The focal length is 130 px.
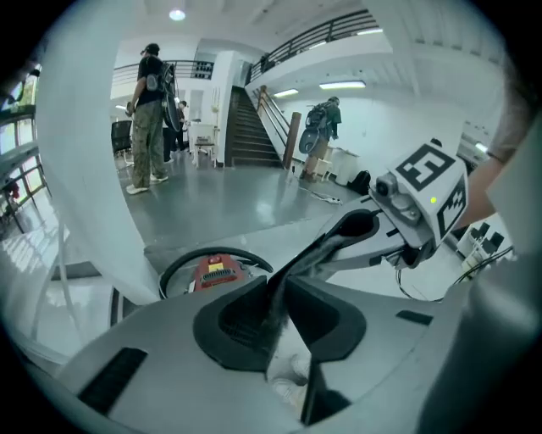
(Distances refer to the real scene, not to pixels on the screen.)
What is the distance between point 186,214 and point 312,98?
452.8 cm

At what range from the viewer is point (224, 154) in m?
2.091

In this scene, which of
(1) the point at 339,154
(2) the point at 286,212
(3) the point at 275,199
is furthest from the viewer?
(1) the point at 339,154

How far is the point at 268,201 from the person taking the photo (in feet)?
4.532

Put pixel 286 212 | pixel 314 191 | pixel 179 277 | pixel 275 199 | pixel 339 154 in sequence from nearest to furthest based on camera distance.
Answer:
pixel 179 277 → pixel 286 212 → pixel 275 199 → pixel 314 191 → pixel 339 154

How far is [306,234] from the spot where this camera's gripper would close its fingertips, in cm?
97.7

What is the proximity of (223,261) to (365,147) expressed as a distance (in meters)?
3.367

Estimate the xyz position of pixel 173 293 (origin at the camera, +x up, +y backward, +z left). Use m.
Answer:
(-0.390, -0.477, 0.497)

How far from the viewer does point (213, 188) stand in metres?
1.419

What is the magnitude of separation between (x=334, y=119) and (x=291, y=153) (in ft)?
3.981

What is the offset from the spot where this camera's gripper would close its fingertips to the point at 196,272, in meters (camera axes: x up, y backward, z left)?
(-0.199, -0.373, 0.348)

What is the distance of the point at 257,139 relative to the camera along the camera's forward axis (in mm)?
2930

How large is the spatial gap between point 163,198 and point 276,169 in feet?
7.154

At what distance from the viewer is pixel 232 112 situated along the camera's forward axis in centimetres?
173.8

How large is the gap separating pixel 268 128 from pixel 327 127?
218.7 cm

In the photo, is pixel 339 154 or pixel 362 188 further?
pixel 339 154

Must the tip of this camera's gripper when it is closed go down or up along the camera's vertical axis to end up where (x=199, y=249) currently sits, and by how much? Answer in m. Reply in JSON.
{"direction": "down", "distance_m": 0.111}

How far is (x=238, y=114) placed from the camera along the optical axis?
302.5 centimetres

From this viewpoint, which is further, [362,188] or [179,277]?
[362,188]

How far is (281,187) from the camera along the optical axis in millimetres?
1796

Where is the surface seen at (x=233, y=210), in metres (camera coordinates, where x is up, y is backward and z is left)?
(0.041, -1.116, 0.362)

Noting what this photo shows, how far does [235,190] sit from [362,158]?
2.835m

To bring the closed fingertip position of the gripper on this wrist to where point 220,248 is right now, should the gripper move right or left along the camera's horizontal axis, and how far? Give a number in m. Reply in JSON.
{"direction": "left", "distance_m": 0.268}

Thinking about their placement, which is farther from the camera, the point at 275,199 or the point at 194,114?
the point at 194,114

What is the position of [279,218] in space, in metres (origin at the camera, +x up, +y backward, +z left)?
(-0.028, -1.150, -0.050)

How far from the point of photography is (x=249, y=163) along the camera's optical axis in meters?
2.551

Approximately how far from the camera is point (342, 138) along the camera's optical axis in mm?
2689
